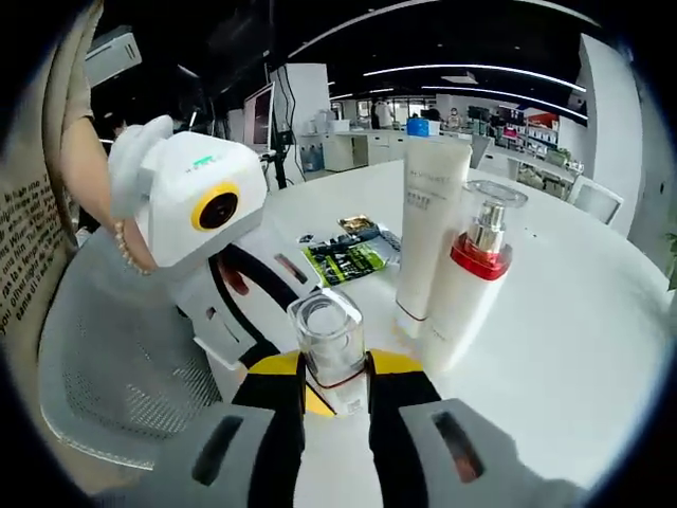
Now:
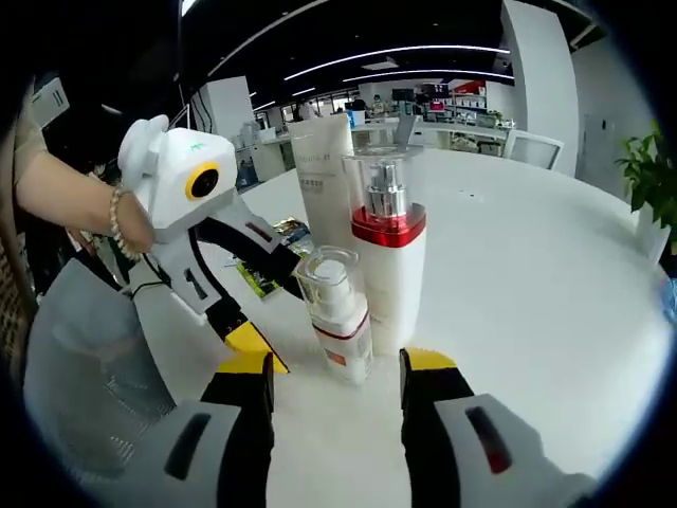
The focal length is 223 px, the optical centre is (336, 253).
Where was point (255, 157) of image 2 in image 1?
[325, 144]
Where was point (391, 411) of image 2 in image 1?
hidden
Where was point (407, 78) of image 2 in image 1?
[485, 97]
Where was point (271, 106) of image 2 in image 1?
[347, 98]
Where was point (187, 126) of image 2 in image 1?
[270, 102]
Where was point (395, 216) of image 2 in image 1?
[490, 252]
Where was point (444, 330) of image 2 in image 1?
[487, 360]
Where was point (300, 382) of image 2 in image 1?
hidden
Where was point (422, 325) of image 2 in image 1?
[470, 350]
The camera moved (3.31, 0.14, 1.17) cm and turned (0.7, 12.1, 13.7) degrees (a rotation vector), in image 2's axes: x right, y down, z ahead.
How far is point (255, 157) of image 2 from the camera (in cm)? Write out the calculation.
In image 1: (325, 144)
Lens distortion: too large to triangulate
Estimated depth ≈ 354.2 cm
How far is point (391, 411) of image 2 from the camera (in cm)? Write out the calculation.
In image 1: hidden, so can't triangulate
Estimated depth ≈ 13.7 cm
